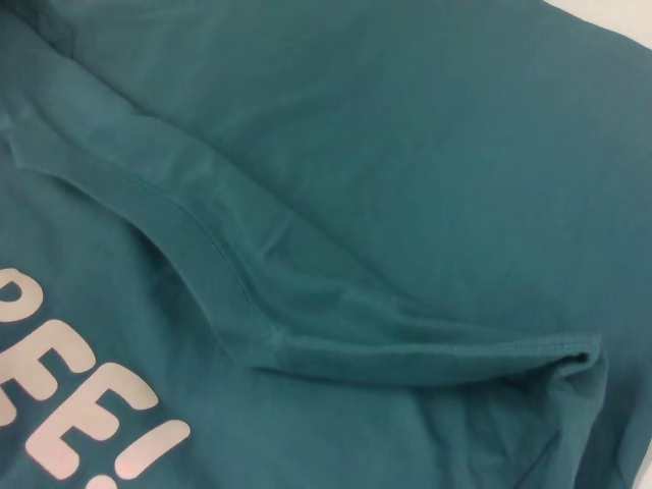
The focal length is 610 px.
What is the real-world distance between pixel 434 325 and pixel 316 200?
101 mm

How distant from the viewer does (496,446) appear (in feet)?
0.888

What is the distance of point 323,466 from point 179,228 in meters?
0.144

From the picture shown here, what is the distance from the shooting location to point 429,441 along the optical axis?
10.75 inches

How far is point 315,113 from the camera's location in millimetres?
370

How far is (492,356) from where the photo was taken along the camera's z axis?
0.247 m

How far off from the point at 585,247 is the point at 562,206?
0.026m

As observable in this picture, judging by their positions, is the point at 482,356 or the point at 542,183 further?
the point at 542,183

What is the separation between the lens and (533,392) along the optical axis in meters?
0.278

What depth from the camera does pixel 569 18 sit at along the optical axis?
0.397 meters

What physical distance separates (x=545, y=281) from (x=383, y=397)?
0.101 m

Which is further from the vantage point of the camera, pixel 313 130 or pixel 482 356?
pixel 313 130

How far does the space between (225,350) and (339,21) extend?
0.232m

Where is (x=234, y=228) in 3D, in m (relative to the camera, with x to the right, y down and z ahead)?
(-0.051, -0.009, 0.322)

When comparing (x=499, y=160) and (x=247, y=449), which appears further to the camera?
(x=499, y=160)

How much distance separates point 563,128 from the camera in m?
0.355

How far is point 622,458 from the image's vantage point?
0.881ft

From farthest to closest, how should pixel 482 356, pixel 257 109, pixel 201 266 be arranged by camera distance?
pixel 257 109 > pixel 201 266 > pixel 482 356

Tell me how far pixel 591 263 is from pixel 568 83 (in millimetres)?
122

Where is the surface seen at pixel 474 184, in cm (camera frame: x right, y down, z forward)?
(7.8, -3.4, 33.9)

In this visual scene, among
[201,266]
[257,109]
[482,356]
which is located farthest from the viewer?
[257,109]

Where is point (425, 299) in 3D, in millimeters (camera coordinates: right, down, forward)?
(46, 26, 307)

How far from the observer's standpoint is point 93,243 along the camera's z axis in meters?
0.335
